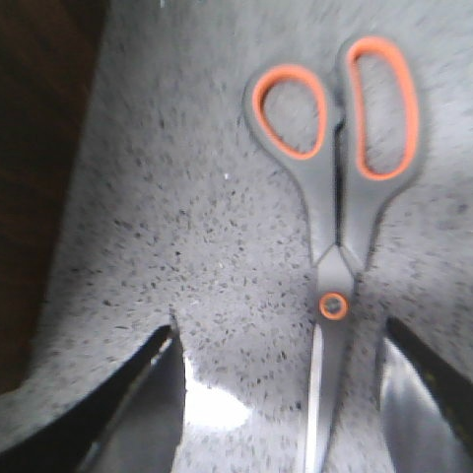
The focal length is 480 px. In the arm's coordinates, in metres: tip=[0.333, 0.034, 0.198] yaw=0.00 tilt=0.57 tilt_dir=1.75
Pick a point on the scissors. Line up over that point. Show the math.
Scissors: pixel (338, 188)
Where the gripper would land: (302, 342)
Gap right in the picture ≈ 0.019 m
Gap up in the picture ≈ 0.065 m
Picture right, in the arm's axes = (cos(yaw), sin(yaw)) = (cos(0.00), sin(0.00)) = (1.000, 0.000)
Picture up, in the arm's axes = (-sin(yaw), cos(yaw)) = (0.000, 1.000)
Move = gap right × picture right + gap up × picture up = 0.019 × (1.000, 0.000) + 0.065 × (0.000, 1.000) = (0.019, 0.065) m
Goal = tip + move = (0.333, 0.034) + (0.019, 0.065) = (0.352, 0.099) m
Length of the move = √(0.019² + 0.065²) = 0.068 m
Already lined up (within 0.02 m)? 0.068 ≥ 0.02, so no
